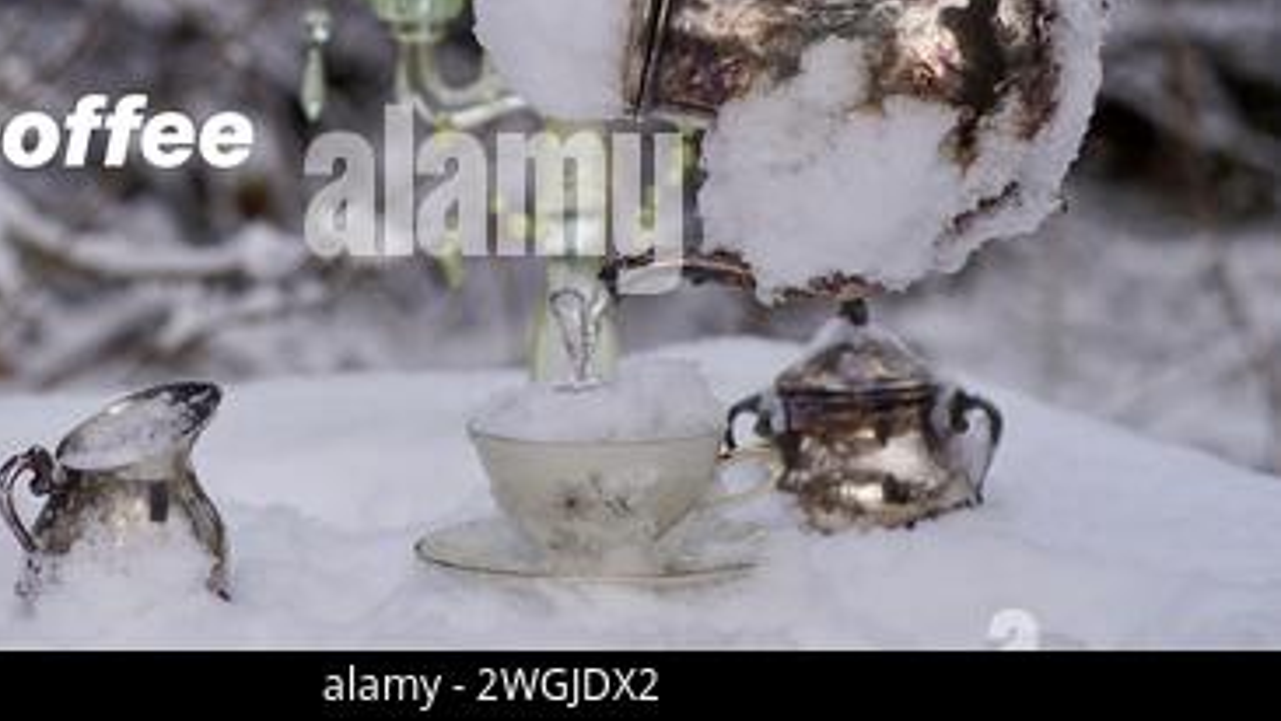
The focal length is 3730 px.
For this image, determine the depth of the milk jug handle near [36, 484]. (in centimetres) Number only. 157.1
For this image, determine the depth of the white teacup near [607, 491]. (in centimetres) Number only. 156.4
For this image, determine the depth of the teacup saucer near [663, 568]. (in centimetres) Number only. 155.7
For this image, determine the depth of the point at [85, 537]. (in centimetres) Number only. 153.7
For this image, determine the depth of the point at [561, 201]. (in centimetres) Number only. 200.8
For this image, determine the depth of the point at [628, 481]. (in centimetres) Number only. 156.5
